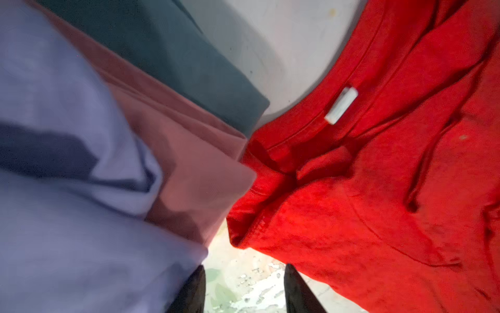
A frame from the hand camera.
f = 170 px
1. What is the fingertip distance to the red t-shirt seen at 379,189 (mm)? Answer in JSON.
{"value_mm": 133}
